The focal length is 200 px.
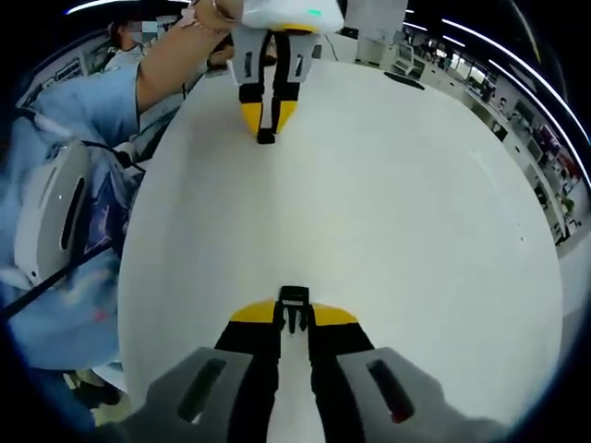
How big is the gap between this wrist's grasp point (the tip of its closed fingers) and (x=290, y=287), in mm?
16

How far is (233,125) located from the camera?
0.748 ft

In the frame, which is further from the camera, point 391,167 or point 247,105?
point 391,167

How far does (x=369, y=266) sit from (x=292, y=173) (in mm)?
111

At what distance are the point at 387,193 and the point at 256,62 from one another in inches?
7.22

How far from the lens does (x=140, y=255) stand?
13.4cm

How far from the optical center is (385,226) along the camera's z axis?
0.163m

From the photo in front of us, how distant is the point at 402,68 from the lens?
1873mm

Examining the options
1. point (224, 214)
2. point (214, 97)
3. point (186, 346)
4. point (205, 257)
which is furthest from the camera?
point (214, 97)

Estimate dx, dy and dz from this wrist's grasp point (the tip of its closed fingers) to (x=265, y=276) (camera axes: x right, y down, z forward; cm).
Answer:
(-3.2, -1.4, 0.9)

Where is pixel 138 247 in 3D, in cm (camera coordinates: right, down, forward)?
(-14.3, 2.6, 13.7)

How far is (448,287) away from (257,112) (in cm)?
25.9

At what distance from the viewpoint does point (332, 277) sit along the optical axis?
5.46 inches

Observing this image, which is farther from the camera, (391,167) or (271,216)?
(391,167)

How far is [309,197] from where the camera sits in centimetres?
17.4

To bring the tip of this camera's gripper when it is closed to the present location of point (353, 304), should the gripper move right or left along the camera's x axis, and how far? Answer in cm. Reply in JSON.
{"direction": "right", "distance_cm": 3.2}

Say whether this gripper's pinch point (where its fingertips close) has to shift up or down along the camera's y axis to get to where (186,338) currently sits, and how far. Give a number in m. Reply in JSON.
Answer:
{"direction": "down", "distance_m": 0.031}

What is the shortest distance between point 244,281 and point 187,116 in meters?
0.271

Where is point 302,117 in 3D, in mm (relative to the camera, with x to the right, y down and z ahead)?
(11, -140, 244)

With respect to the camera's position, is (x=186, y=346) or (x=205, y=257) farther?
(x=205, y=257)

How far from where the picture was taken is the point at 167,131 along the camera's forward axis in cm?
22.6

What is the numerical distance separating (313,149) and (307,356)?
0.654 feet

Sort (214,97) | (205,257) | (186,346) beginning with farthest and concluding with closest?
(214,97) > (205,257) > (186,346)

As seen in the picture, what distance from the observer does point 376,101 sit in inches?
12.03

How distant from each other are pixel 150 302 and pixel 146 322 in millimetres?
18

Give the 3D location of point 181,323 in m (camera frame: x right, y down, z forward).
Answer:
(-0.083, 0.077, 0.112)

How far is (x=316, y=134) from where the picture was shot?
22.4cm
